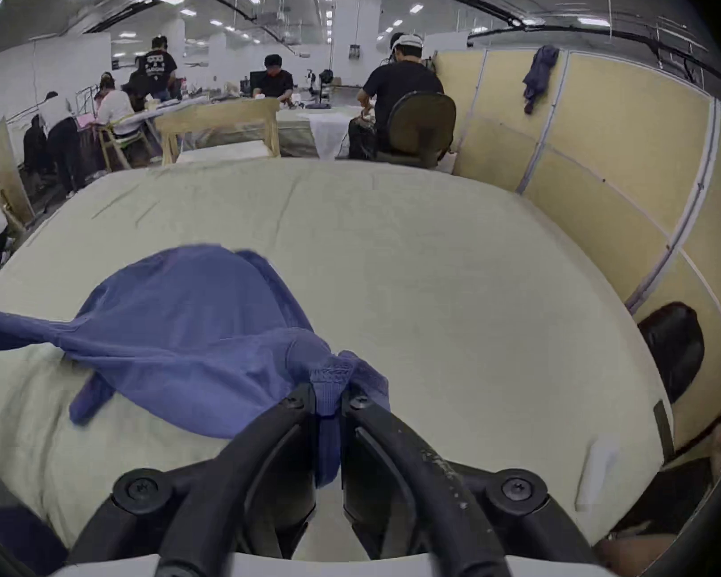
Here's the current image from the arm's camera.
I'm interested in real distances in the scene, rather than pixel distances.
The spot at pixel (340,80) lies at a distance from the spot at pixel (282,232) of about 5949mm.
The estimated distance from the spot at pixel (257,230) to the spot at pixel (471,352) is 449mm.
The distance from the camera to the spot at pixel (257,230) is 477mm.
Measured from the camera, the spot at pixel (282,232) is 481mm away.
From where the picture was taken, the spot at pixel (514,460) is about 233mm away.
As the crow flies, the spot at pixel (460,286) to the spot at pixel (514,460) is 304mm.
